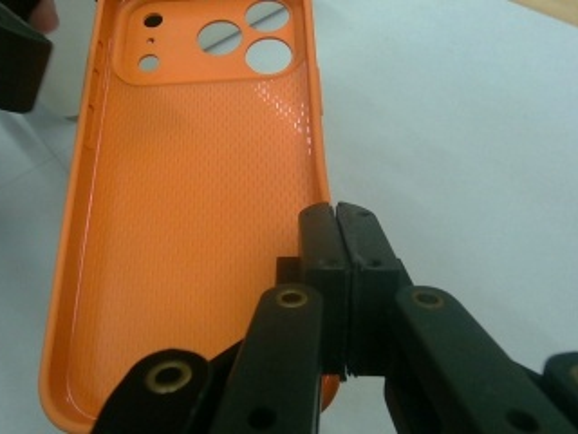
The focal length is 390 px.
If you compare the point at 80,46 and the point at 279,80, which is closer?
the point at 279,80

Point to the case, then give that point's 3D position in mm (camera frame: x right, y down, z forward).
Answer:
(186,198), at (-31, -6, 121)

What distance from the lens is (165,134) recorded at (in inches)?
5.16

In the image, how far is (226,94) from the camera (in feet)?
0.445

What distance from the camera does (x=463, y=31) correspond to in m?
0.338

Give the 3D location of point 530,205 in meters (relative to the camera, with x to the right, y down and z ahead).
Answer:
(0.150, -0.007, 0.239)

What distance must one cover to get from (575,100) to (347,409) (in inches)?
10.85

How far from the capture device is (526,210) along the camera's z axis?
0.237 meters

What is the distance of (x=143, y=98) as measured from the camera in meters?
0.136

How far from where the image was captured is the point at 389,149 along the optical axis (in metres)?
0.271

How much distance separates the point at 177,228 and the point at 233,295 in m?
0.027

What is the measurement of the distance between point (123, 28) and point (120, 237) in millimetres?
83

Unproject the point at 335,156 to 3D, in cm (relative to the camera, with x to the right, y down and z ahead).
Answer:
(3.2, -4.2, 27.1)

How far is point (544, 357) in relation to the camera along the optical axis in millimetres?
191

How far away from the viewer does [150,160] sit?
5.01 inches

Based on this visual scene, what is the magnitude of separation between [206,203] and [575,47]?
355 mm

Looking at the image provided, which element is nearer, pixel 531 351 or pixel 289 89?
pixel 289 89
